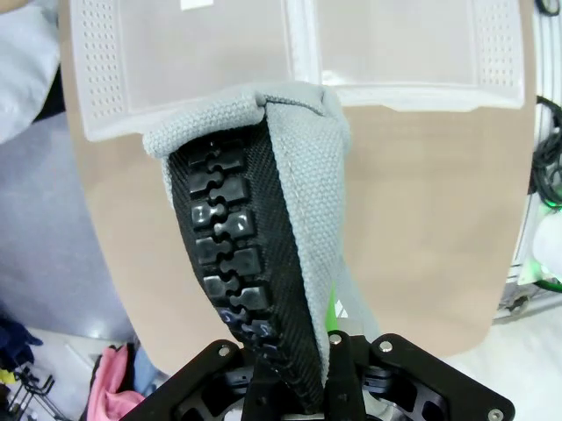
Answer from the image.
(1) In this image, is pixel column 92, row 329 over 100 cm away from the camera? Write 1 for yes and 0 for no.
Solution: 1
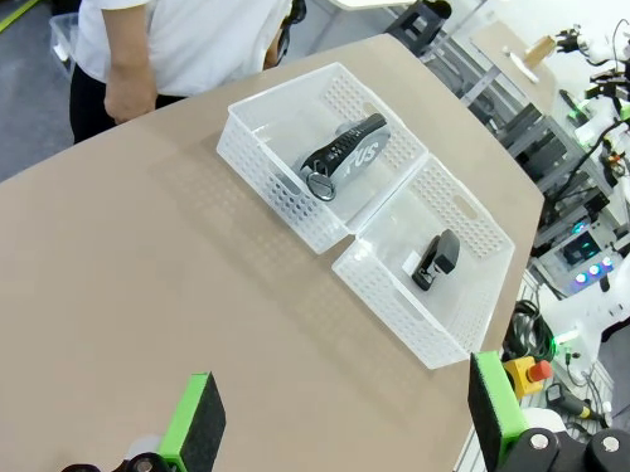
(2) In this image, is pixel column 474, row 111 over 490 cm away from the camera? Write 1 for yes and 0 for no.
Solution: 0
